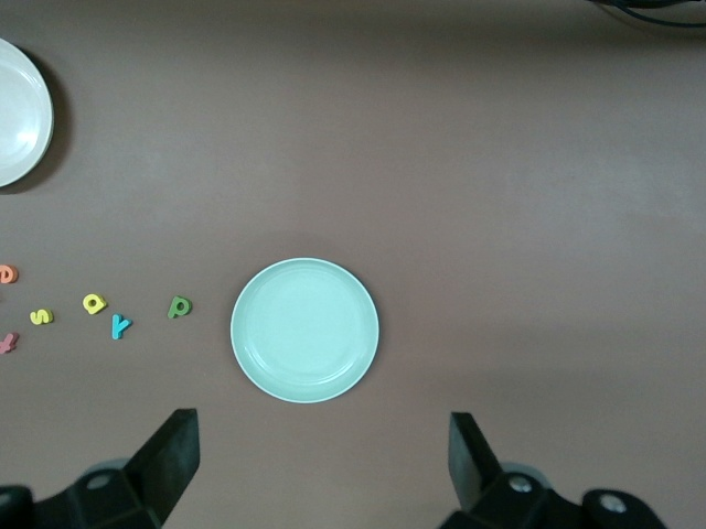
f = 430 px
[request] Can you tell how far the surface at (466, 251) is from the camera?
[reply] 0.592 meters
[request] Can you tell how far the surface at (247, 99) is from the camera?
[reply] 0.571 meters
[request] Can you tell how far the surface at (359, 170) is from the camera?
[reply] 0.581 meters
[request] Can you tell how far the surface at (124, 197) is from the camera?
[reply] 0.579 meters
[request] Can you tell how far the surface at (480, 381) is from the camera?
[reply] 0.607 meters
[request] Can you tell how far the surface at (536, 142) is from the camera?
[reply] 0.581 meters
